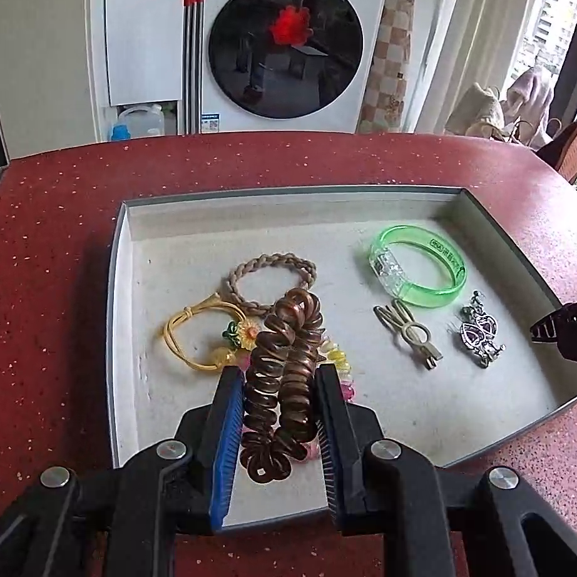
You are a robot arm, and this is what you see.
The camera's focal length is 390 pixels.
**distance from camera to the tray at (176, 246)?
A: 6 cm
B: 58 cm
C: 12 cm
D: 27 cm**
D

**How much is the width of the brown coil at (284, 356)?
A: 3 cm
B: 2 cm**
B

**I'd like the distance from the camera to the brown coil at (284, 356).
A: 12 cm
B: 6 cm**
A

